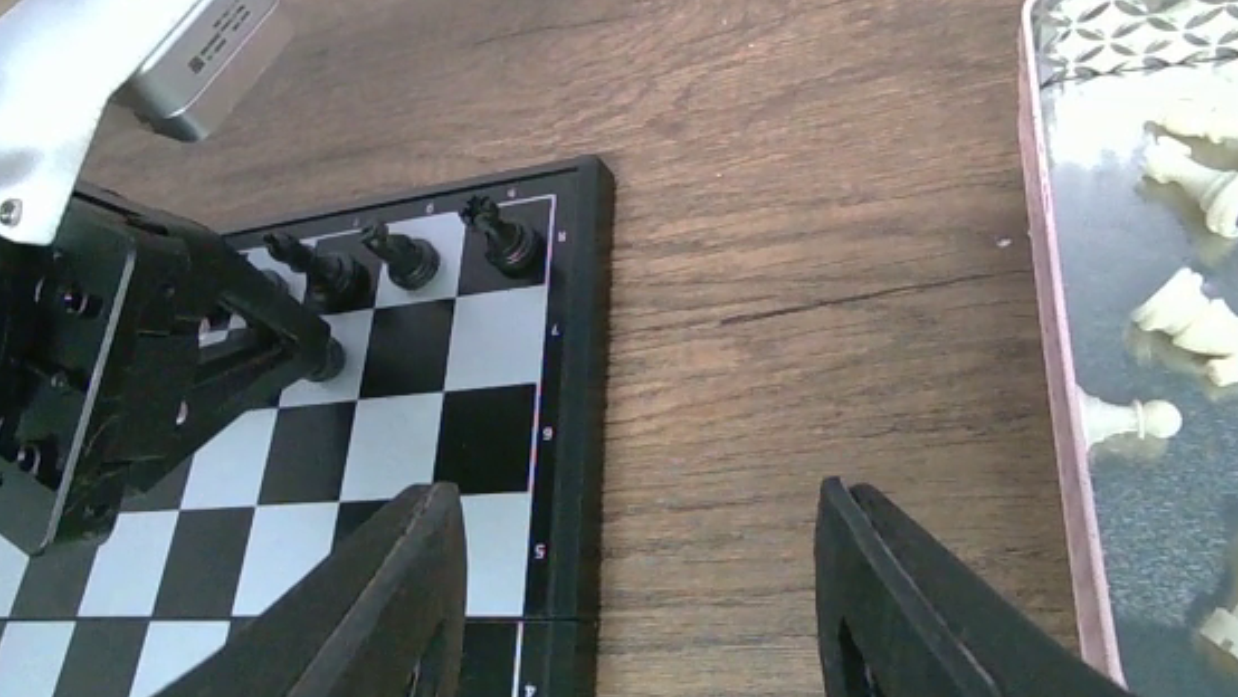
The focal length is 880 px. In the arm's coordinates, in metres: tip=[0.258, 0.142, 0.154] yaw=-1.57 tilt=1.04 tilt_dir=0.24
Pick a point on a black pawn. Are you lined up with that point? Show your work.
Black pawn: at (412, 260)
Going straight down, the gripper lands at: (859, 663)
Gap right in the picture: about -0.122 m
Gap up in the picture: about 0.118 m
Picture right, in the arm's axes = (cos(yaw), sin(yaw)) = (cos(-1.57), sin(-1.57)) = (0.001, -1.000)
Picture up, in the arm's axes = (-sin(yaw), cos(yaw)) = (1.000, 0.001)
Move = gap right * picture right + gap up * picture up = -0.122 * (0.001, -1.000) + 0.118 * (1.000, 0.001) = (0.118, 0.122) m
Goal = tip + move = (0.258, 0.142) + (0.118, 0.122) = (0.376, 0.264) m
Length of the move = sqrt(0.118^2 + 0.122^2) = 0.170 m
Lined up (within 0.02 m)? 0.170 >= 0.02, so no
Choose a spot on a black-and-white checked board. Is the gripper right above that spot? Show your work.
Black-and-white checked board: at (472, 383)
Going straight down, the gripper lands at: (859, 663)
Gap right in the picture: about -0.102 m
Gap up in the picture: about 0.078 m
Picture right, in the arm's axes = (cos(yaw), sin(yaw)) = (cos(-1.57), sin(-1.57)) = (0.001, -1.000)
Picture up, in the arm's axes = (-sin(yaw), cos(yaw)) = (1.000, 0.001)
Move = gap right * picture right + gap up * picture up = -0.102 * (0.001, -1.000) + 0.078 * (1.000, 0.001) = (0.078, 0.102) m
Goal = tip + move = (0.258, 0.142) + (0.078, 0.102) = (0.336, 0.244) m
Length of the move = sqrt(0.078^2 + 0.102^2) = 0.128 m
Lined up (within 0.02 m)? 0.128 >= 0.02, so no
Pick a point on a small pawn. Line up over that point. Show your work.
Small pawn: at (1236, 197)
Going straight down, the gripper lands at: (859, 663)
Gap right in the picture: about 0.104 m
Gap up in the picture: about 0.095 m
Picture right, in the arm's axes = (cos(yaw), sin(yaw)) = (cos(-1.57), sin(-1.57)) = (0.001, -1.000)
Picture up, in the arm's axes = (-sin(yaw), cos(yaw)) = (1.000, 0.001)
Move = gap right * picture right + gap up * picture up = 0.104 * (0.001, -1.000) + 0.095 * (1.000, 0.001) = (0.095, -0.104) m
Goal = tip + move = (0.258, 0.142) + (0.095, -0.104) = (0.353, 0.038) m
Length of the move = sqrt(0.095^2 + (-0.104)^2) = 0.141 m
Lined up already (within 0.02 m)? 0.141 >= 0.02, so no
